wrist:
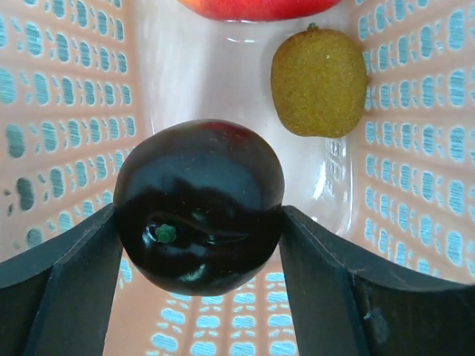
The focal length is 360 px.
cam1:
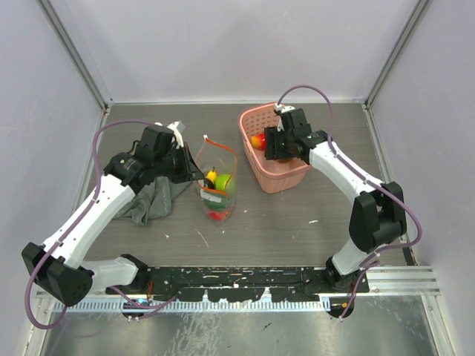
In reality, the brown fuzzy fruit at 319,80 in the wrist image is 58mm wide.
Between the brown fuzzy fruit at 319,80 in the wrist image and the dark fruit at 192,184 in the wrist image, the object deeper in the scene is the brown fuzzy fruit.
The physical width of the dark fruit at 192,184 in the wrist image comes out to 61mm.
